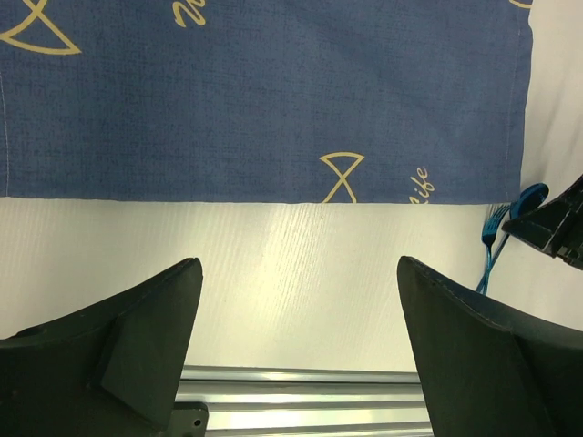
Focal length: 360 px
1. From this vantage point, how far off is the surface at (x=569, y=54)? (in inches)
17.2 in
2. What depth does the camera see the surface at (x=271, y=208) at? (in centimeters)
33.8 cm
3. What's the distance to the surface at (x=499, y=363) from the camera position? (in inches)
2.8 in
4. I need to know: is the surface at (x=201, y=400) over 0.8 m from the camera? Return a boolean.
false
